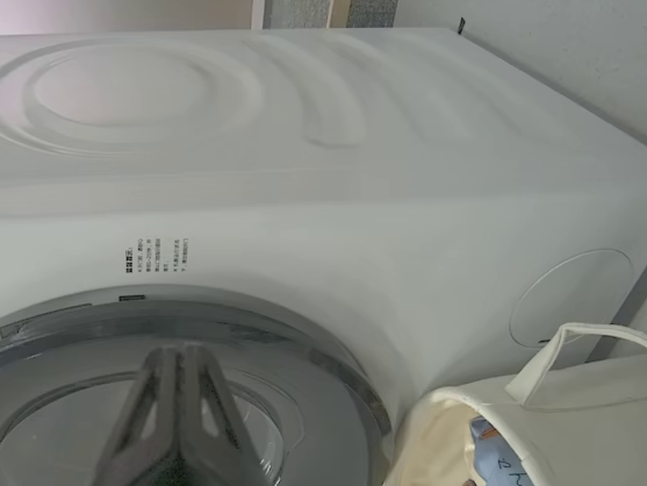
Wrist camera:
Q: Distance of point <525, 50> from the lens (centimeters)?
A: approximately 76.2 centimeters
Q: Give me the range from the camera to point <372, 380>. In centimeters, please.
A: approximately 56.3 centimeters
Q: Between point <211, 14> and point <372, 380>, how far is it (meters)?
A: approximately 0.941 meters
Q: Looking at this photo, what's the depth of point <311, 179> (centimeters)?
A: approximately 45.5 centimeters
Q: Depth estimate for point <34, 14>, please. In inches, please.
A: approximately 42.3 inches
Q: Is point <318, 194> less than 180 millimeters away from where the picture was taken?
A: no
